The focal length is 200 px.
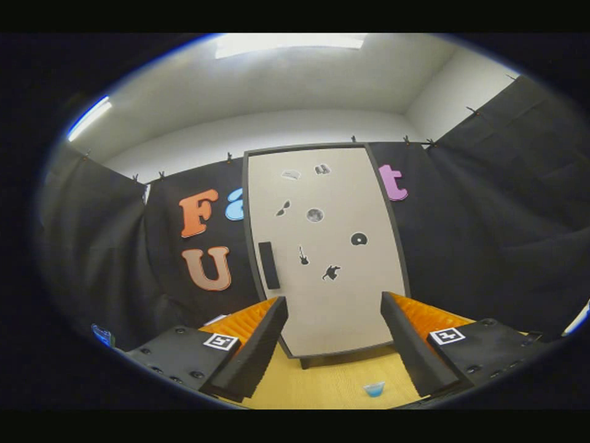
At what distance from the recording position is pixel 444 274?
2.825 ft

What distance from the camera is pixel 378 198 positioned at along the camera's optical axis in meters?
0.596

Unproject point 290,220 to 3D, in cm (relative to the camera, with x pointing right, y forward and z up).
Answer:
(-1.4, 60.5, 0.3)

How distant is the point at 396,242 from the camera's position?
0.557 meters

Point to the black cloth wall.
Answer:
(517, 215)

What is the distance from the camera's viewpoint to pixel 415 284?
0.896 metres

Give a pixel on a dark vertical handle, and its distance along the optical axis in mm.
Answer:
(268, 265), 564 mm

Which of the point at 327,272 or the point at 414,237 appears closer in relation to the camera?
the point at 327,272

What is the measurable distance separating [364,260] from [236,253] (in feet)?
2.575

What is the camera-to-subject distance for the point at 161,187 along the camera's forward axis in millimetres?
1310

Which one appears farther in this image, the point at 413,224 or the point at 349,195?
the point at 413,224

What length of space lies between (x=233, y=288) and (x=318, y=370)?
2.312 feet

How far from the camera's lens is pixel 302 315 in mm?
547

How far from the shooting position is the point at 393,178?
1.047m

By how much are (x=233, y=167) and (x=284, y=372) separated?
1.356 metres

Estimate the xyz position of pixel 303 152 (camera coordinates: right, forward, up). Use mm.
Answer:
(23, 661, 274)

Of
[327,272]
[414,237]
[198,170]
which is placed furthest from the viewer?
[198,170]

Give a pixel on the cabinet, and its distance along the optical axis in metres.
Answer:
(326, 247), 0.577 metres

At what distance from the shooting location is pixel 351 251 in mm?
567

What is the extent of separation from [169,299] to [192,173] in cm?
101.9
